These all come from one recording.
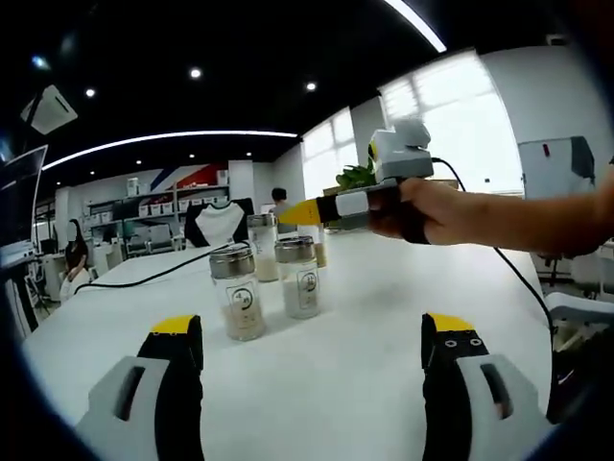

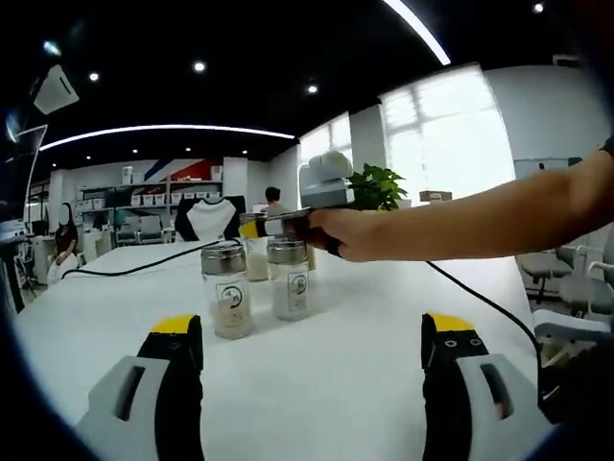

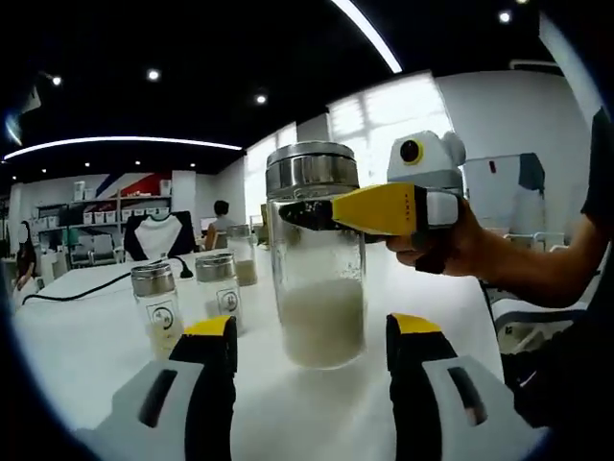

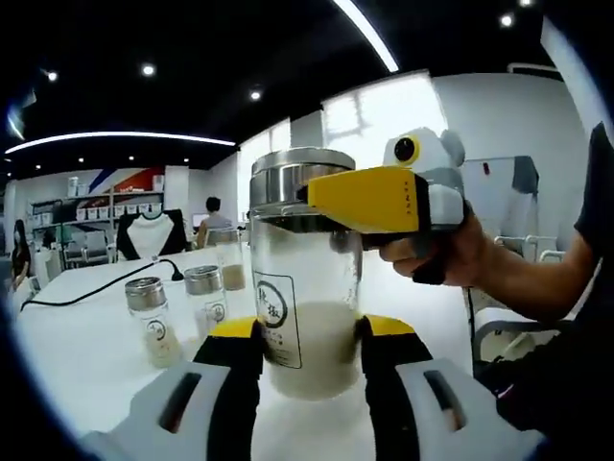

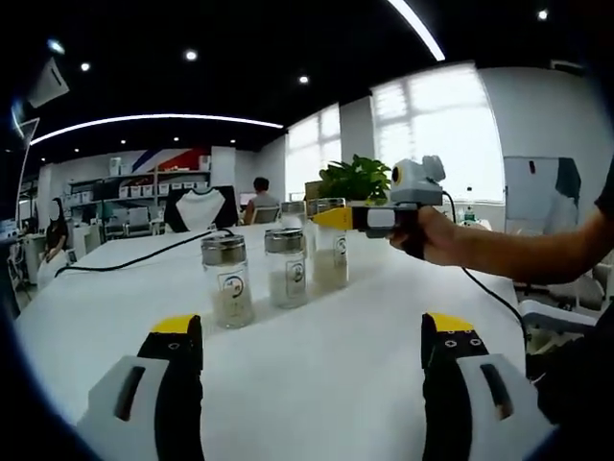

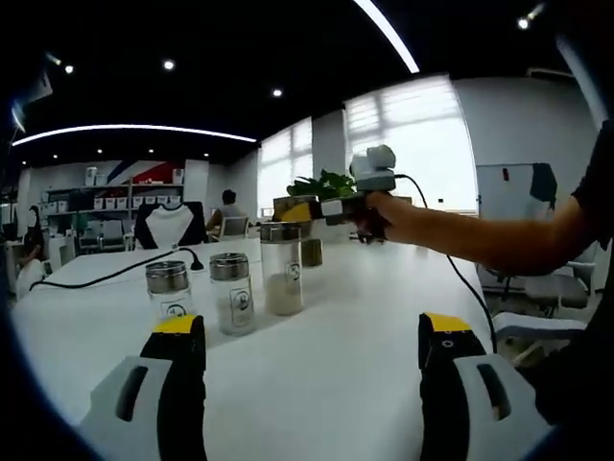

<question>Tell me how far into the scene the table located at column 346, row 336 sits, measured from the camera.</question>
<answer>191mm</answer>
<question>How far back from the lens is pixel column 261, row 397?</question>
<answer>104mm</answer>
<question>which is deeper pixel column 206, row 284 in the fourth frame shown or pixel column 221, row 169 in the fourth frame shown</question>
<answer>pixel column 221, row 169 in the fourth frame shown</answer>
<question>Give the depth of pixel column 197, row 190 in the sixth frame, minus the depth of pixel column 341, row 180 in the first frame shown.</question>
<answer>3377mm</answer>
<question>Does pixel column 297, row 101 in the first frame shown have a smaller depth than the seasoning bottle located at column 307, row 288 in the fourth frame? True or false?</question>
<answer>false</answer>
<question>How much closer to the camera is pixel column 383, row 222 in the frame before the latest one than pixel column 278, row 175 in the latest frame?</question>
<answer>3561mm</answer>
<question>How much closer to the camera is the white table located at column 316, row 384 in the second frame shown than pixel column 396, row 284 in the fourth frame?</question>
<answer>238mm</answer>
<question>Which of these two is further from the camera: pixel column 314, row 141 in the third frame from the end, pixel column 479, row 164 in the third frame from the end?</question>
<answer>pixel column 314, row 141 in the third frame from the end</answer>
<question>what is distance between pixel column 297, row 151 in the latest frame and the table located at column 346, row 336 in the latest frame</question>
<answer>3581mm</answer>
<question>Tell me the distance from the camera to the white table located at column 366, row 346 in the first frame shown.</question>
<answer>144mm</answer>
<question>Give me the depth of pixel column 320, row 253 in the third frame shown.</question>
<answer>91mm</answer>
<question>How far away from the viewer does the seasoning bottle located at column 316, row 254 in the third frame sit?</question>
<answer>91mm</answer>
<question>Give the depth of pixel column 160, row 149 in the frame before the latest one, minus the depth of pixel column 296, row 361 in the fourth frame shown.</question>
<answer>3578mm</answer>
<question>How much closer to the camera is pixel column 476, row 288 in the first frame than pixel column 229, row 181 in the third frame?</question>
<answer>4423mm</answer>
